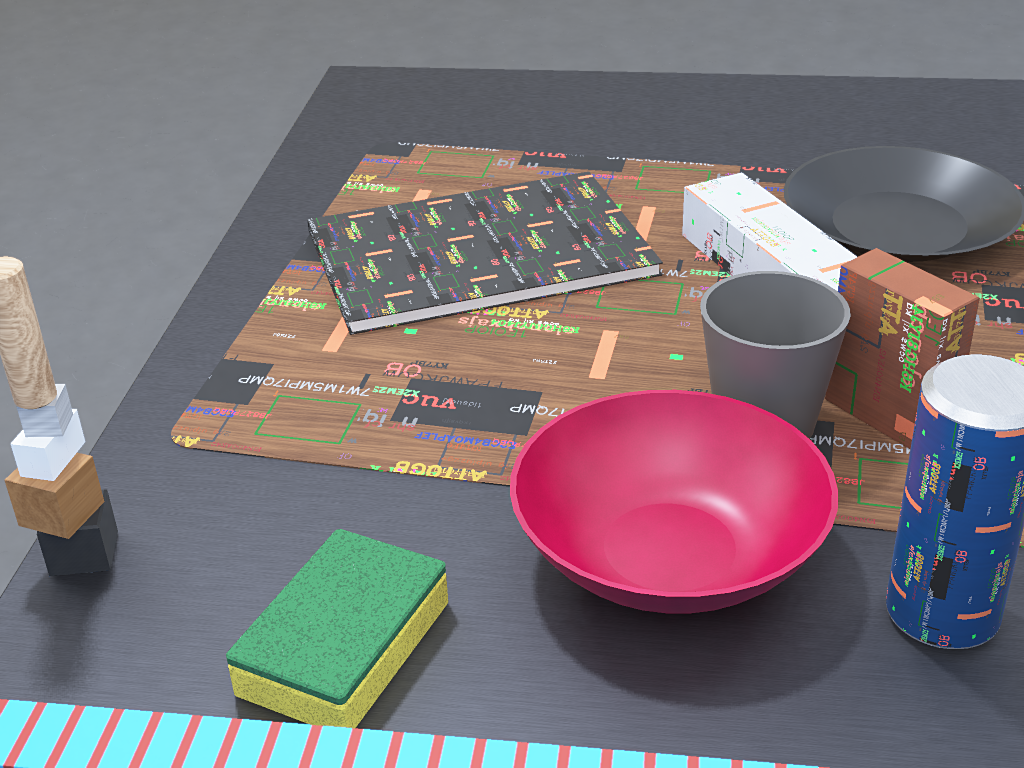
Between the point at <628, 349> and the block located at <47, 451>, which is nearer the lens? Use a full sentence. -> Of the block located at <47, 451> and the point at <628, 349>, the camera is closer to the block located at <47, 451>.
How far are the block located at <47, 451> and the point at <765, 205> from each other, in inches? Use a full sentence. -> The vector from the block located at <47, 451> to the point at <765, 205> has a length of 19.4 inches.
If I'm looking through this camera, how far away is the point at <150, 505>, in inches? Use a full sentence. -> Looking through the camera, the point at <150, 505> is about 29.4 inches away.
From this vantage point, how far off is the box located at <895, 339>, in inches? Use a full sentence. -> The camera is separated from the box located at <895, 339> by 29.2 inches.
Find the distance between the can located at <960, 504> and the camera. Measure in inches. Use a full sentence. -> From where the picture was taken, the can located at <960, 504> is about 23.2 inches away.
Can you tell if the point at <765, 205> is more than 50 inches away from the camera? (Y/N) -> N.
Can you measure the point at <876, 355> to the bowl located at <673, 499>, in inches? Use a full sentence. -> The Euclidean distance from the point at <876, 355> to the bowl located at <673, 499> measures 5.5 inches.
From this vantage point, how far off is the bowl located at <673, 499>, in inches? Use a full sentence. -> The camera sees the bowl located at <673, 499> at a depth of 28.7 inches.
